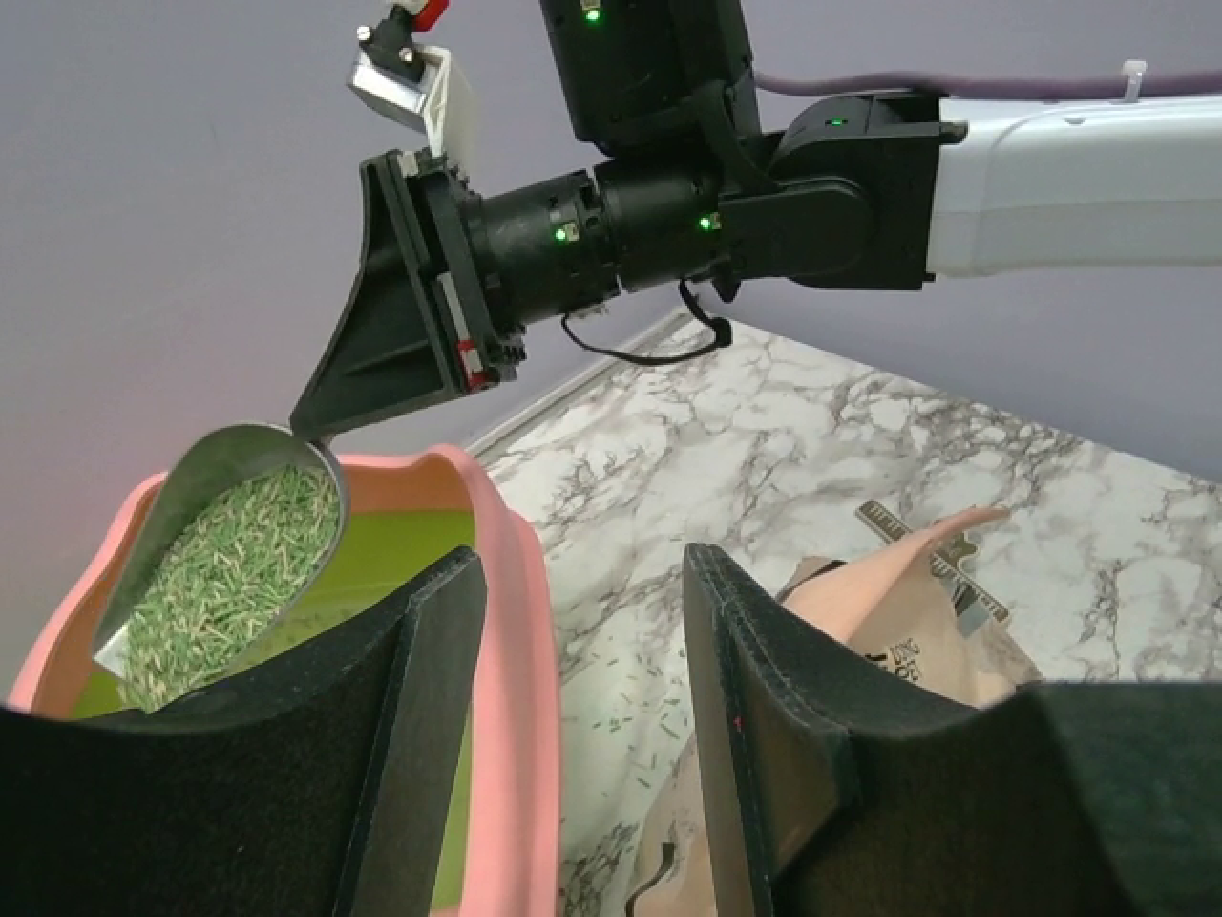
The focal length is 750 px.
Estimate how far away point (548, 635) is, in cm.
44.9
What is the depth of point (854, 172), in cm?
26.5
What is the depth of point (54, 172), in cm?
40.7
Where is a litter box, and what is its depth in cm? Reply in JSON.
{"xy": [426, 505], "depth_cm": 52.9}
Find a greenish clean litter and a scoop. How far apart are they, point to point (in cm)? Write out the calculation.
Greenish clean litter: pixel (256, 543), depth ≈ 34.5 cm
Scoop: pixel (239, 453), depth ≈ 33.8 cm
Gap across the image ≈ 4.2 cm
Depth gap = 34.5 - 33.8 = 0.7 cm
Straight-line distance = √(gap across the image² + depth gap²) = √(4.2² + 0.7²) = 4.3 cm
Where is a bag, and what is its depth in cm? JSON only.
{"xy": [913, 612], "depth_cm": 29.0}
